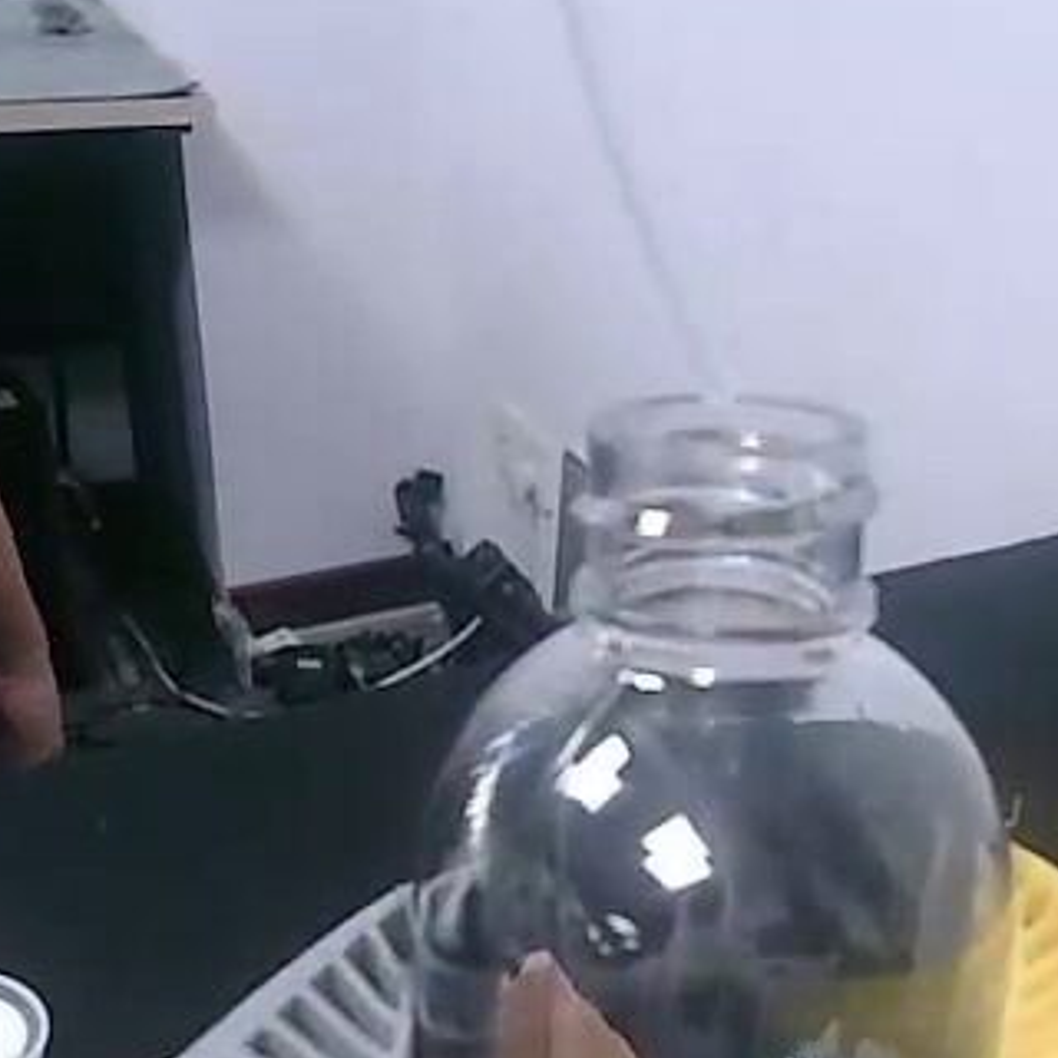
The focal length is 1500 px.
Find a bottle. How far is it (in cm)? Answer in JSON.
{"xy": [715, 953], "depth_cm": 9.9}
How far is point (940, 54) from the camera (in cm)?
99.1
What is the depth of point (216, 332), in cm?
175.4
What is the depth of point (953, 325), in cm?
102.9
